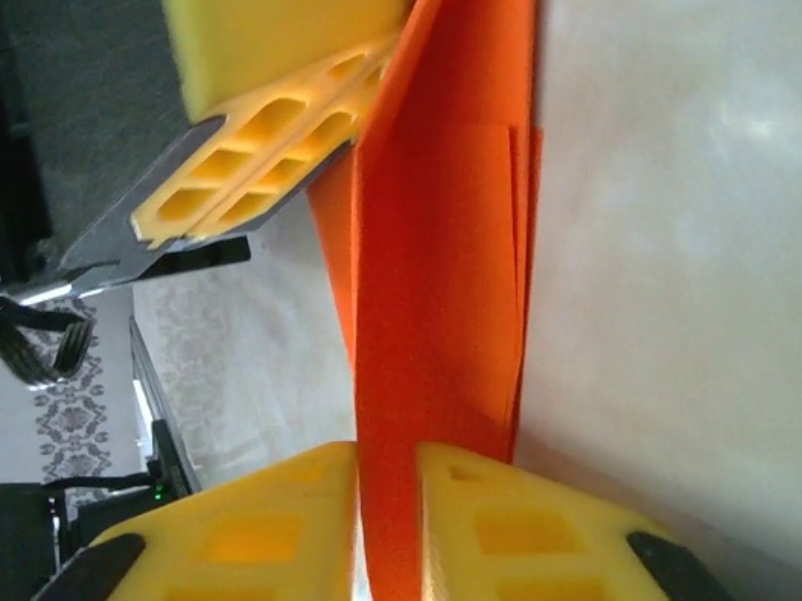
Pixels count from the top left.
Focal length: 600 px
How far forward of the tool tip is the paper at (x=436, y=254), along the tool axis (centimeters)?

1.6 cm.

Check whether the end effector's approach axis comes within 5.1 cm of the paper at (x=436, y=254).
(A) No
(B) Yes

(B)

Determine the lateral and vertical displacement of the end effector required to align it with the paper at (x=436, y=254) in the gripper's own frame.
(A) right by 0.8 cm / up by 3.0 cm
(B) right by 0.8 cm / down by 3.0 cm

(A)

